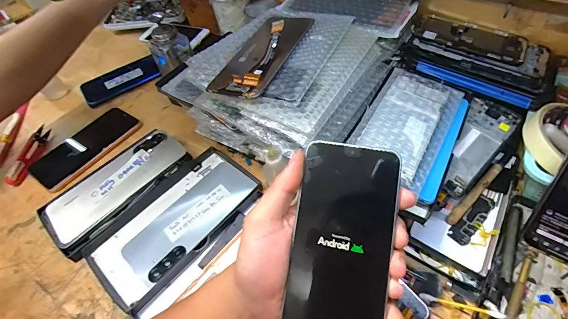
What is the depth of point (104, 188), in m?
0.43
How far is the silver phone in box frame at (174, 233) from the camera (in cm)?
40.8
